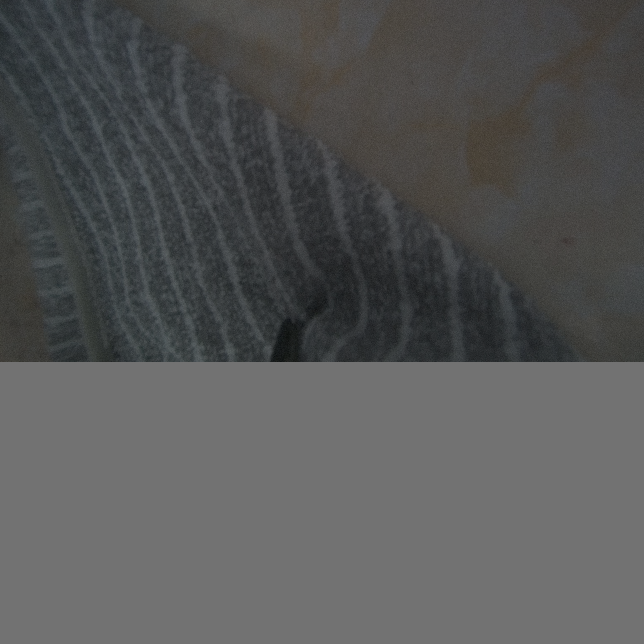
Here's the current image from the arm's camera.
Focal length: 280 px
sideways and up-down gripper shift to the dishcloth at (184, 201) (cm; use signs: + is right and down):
(-4.9, -3.0)
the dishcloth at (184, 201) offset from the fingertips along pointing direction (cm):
1.9
